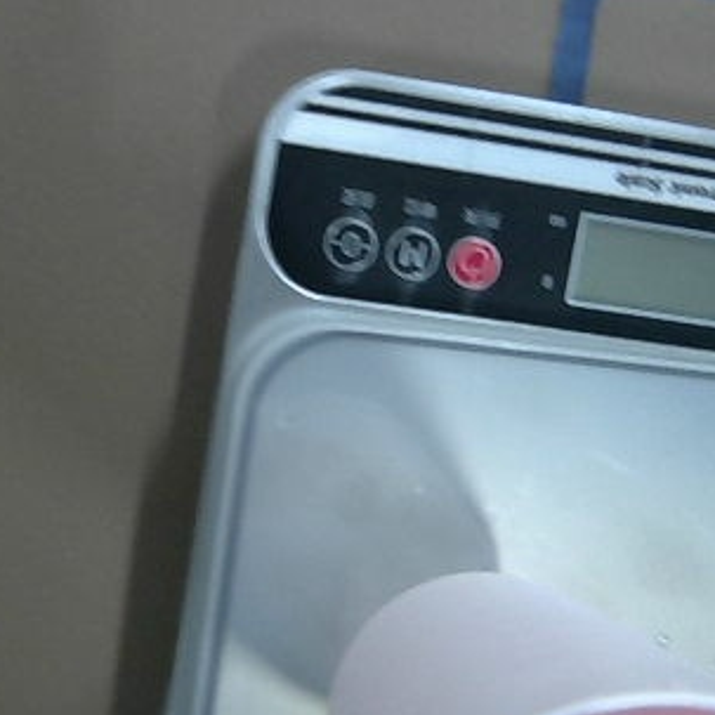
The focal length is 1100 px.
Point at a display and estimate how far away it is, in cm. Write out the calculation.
Pixel: (633, 265)
Endpoints: (673, 317), (687, 229)
Size in the image = √((687 - 673)² + (317 - 229)²) = 89 px
Physical size ≈ 2.1 cm
Distance = focal length · physical size / size in the image = 1100 · 2.1 / 89 = 26.0 cm
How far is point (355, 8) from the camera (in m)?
0.264
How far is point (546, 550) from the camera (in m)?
0.249
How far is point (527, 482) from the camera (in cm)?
24.7
